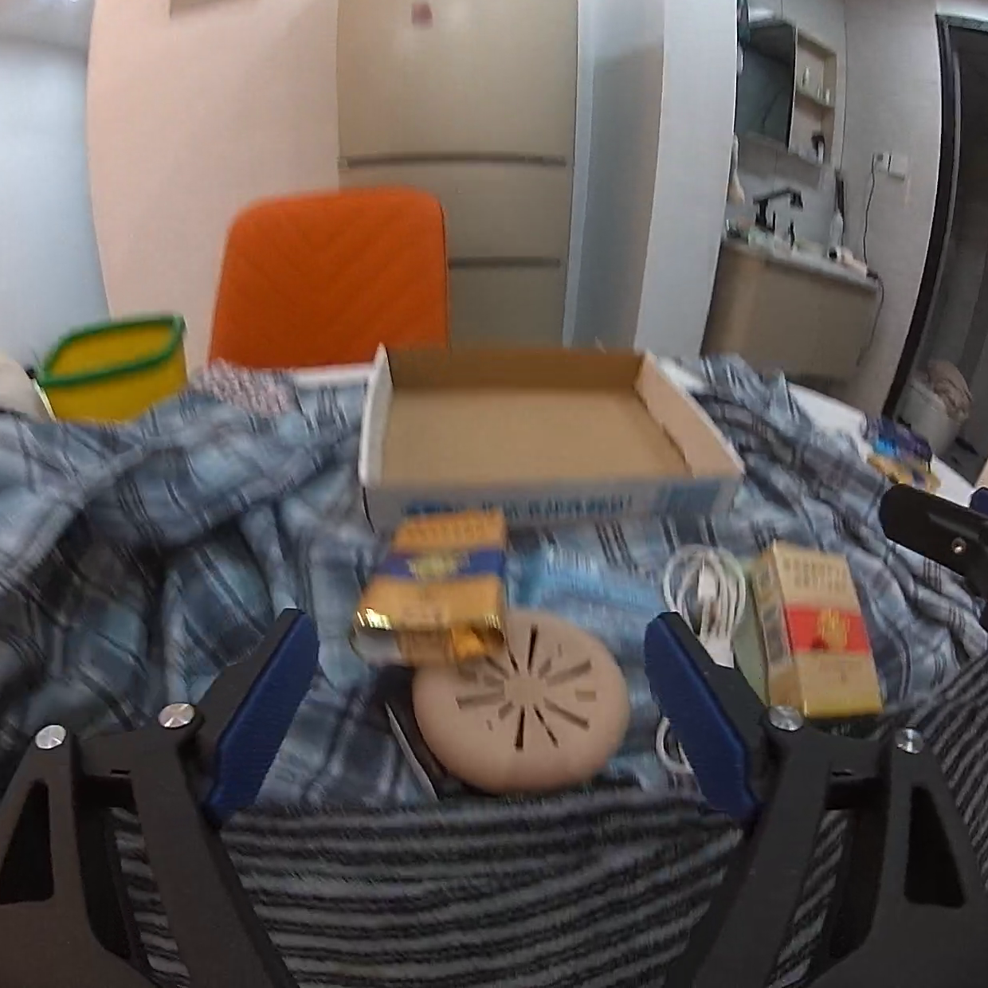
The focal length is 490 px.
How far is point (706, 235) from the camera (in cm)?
111.3
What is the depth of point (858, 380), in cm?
156.5
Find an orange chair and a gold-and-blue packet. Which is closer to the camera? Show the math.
Orange chair: pixel (332, 272), depth ≈ 61.3 cm
Gold-and-blue packet: pixel (440, 590), depth ≈ 18.5 cm
Comparison: 18.5 < 61.3
Answer: gold-and-blue packet
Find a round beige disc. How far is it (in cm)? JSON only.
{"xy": [523, 710], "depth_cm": 16.3}
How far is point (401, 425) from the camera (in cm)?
37.6
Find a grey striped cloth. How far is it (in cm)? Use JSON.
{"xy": [480, 869], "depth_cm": 11.2}
